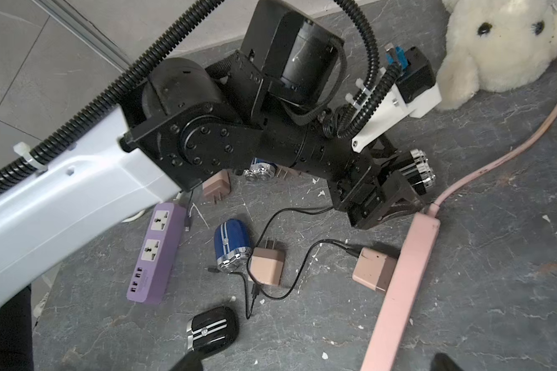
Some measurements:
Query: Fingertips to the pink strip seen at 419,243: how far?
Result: Approx. 0.235 m
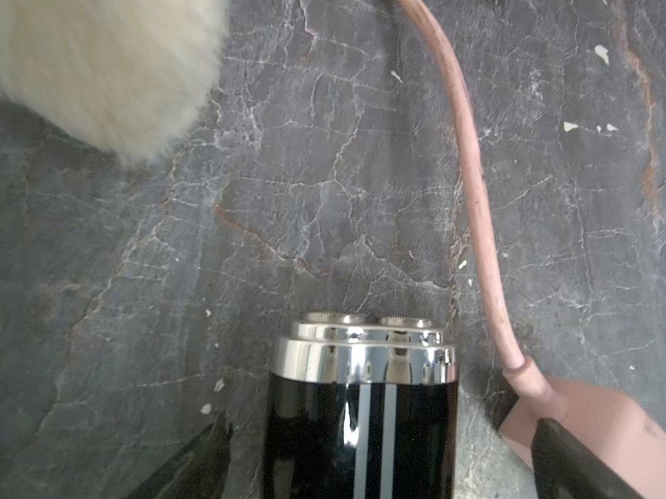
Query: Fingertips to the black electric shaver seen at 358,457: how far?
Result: Approx. 0.023 m
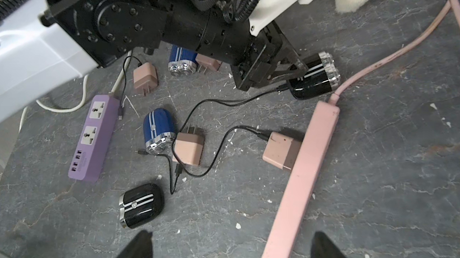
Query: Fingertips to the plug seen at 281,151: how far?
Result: Approx. 0.238 m
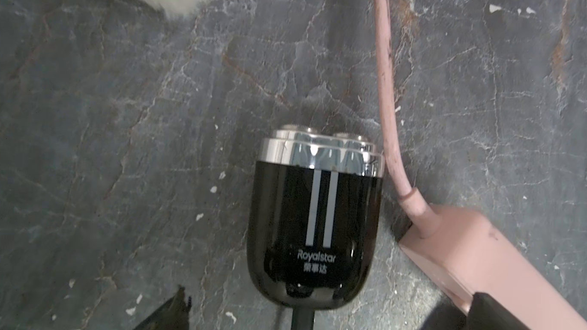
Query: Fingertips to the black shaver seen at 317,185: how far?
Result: Approx. 0.040 m
